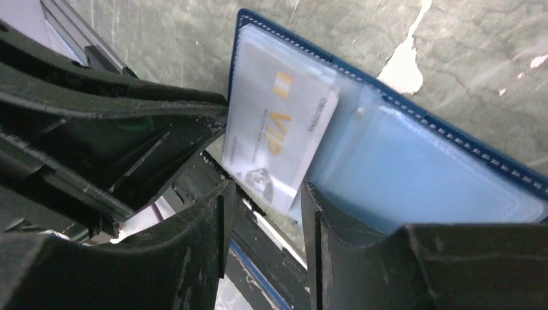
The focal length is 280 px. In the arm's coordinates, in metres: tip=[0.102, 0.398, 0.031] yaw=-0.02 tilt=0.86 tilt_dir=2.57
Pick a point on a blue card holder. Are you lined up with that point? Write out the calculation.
Blue card holder: pixel (402, 169)
Going straight down, the gripper lands at: (283, 180)
Gap right in the image ≈ 0.058 m
Gap up in the image ≈ 0.028 m
Image right, in the arm's axes = (cos(yaw), sin(yaw)) = (cos(-0.02), sin(-0.02)) = (1.000, -0.020)
Image up, in the arm's axes = (-sin(yaw), cos(yaw)) = (0.020, 1.000)
Move = gap right · image right + gap up · image up = 0.058 · (1.000, -0.020) + 0.028 · (0.020, 1.000) = (0.059, 0.027) m
Goal = tip + move = (0.102, 0.398) + (0.059, 0.027) = (0.161, 0.425) m
Length of the move = √(0.059² + 0.027²) = 0.065 m
Lined up (within 0.02 m)? 0.065 ≥ 0.02, so no
